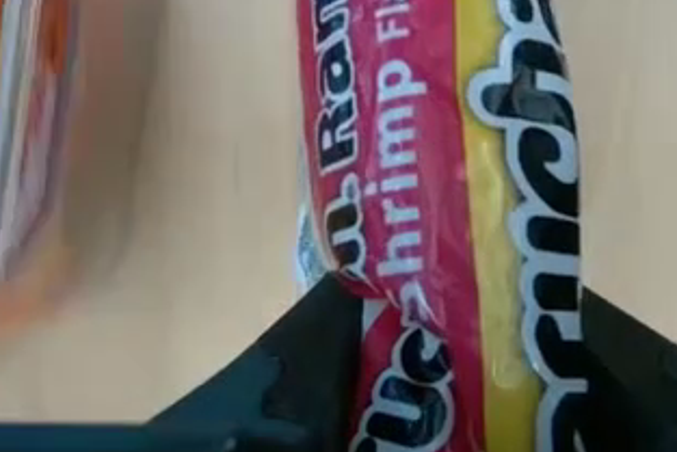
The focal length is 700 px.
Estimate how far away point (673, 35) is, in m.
0.253
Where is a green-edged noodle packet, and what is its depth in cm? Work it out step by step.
Position in the image: (431, 87)
Edges: (308, 167), (578, 152)
Apparent size = √((578 - 308)² + (167 - 152)²) = 270 px
Real size ≈ 3.0 cm
Distance = focal length · real size / apparent size = 700 · 3.0 / 270 = 7.8 cm
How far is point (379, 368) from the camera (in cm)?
7.2
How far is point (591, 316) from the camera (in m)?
0.082
